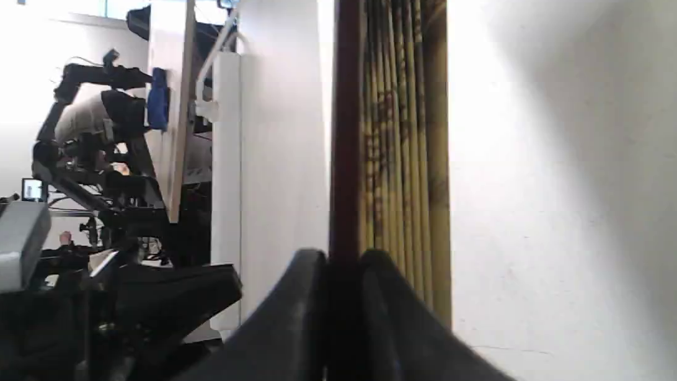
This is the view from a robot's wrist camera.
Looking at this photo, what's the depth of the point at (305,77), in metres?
0.586 metres.
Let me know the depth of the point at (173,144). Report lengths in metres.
1.794 metres.
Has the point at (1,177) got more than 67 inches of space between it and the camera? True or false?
True.
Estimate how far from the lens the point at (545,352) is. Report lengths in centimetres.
27.0 centimetres.
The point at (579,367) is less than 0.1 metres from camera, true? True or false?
False.
